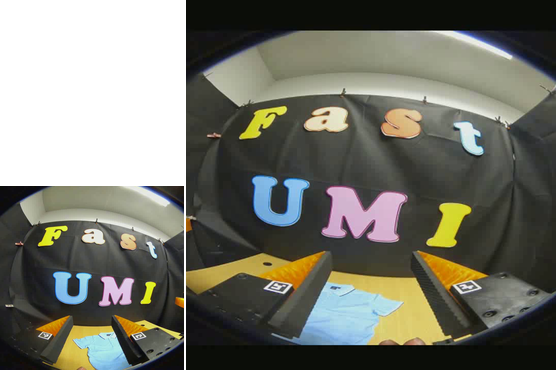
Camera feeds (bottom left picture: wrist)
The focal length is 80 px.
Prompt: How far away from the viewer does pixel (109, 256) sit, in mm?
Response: 771

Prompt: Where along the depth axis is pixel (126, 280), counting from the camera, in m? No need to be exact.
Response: 0.76

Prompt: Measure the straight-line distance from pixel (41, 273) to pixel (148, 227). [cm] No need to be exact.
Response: 178

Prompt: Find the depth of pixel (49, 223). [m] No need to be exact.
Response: 0.71

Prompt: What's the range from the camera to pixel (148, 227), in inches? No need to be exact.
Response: 36

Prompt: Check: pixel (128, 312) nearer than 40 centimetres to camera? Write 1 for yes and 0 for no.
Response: 0

